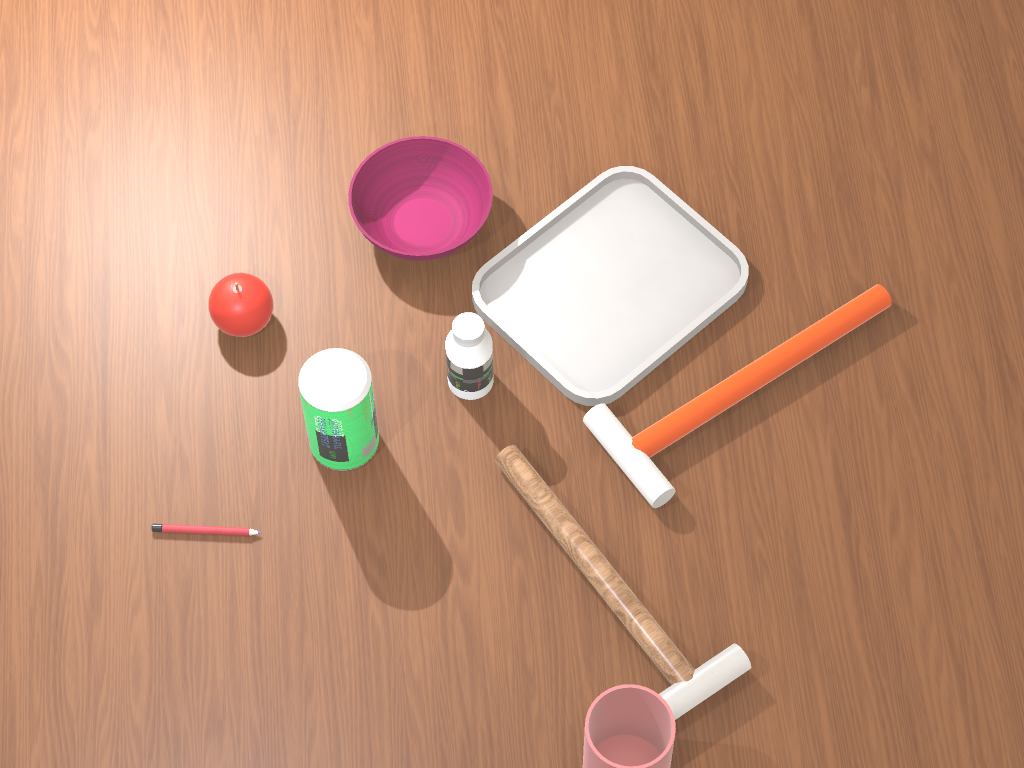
Between the pen seen at (203, 530) and the bottle seen at (469, 357), the distance is 0.29 m.
The depth of the bottle seen at (469, 357) is 2.10 m.
From the lens, pixel (925, 212) is about 2.27 m away.
A straight line from pixel (365, 394) to the hammer seen at (721, 397) would be 0.34 m long.
Measured from the camera, the hammer seen at (721, 397) is 2.14 m away.
The z-distance from the camera to the pen seen at (203, 530) is 2.09 m.
The picture puts pixel (523, 316) at a depth of 2.21 m.
In this image, the depth of pixel (669, 337) is roughly 2.20 m.
